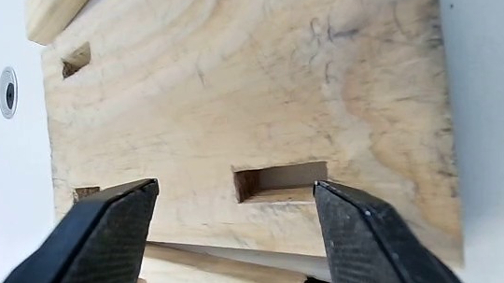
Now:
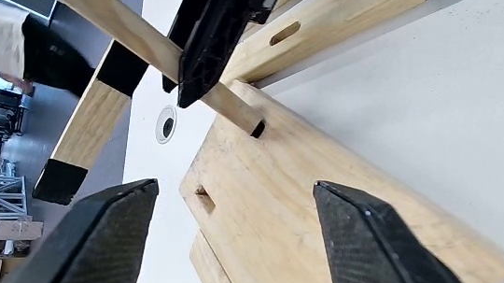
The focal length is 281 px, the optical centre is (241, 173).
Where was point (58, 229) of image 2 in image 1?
on the gripper
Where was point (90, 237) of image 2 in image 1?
on the gripper
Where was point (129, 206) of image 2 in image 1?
on the gripper
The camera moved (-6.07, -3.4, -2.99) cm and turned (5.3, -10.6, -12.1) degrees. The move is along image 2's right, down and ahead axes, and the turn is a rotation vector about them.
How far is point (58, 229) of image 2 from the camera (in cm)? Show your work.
Same point in image 1: it moves with the camera, so can't triangulate
Estimated depth ≈ 8.2 cm
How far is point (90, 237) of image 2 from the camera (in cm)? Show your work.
Same point in image 1: it moves with the camera, so can't triangulate
Estimated depth ≈ 8.2 cm
